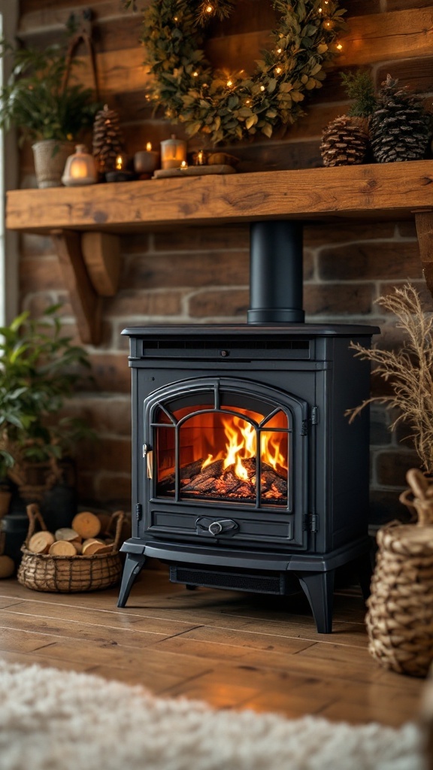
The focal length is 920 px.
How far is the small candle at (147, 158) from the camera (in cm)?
340.4
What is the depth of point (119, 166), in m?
3.44
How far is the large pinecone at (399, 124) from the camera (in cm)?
293.4
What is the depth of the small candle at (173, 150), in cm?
334.8
